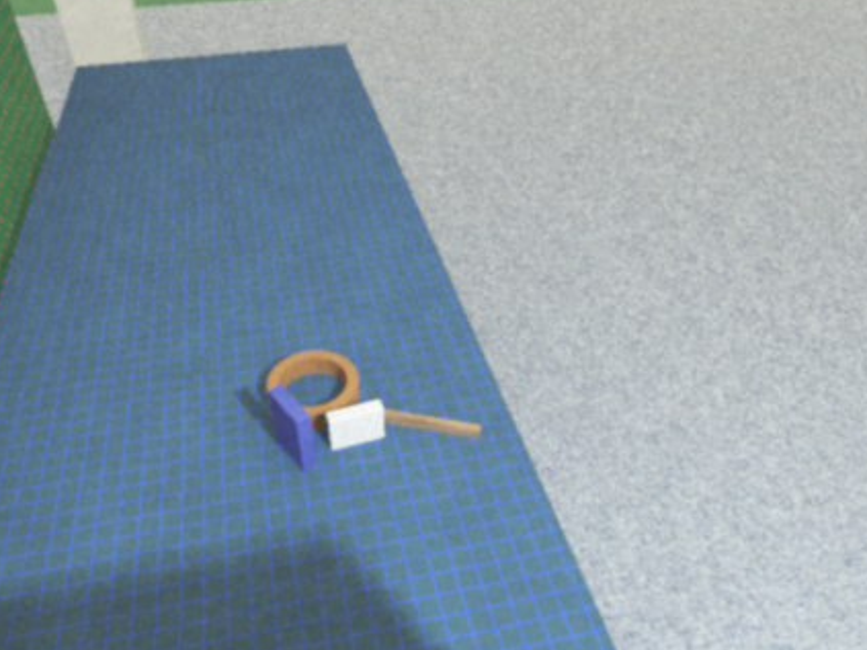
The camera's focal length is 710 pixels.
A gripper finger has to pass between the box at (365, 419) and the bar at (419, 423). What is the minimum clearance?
About 0.008 m.
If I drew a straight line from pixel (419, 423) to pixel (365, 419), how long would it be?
About 0.063 m.
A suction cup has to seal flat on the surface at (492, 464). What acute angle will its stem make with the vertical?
About 0 deg.
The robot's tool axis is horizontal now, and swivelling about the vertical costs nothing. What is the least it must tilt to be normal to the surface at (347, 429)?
About 1 deg.
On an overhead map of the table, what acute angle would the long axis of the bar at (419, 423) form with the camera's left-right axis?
About 11 deg.
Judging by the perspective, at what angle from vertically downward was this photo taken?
About 50 deg.
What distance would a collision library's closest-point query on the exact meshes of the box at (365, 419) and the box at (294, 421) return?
About 0.024 m.
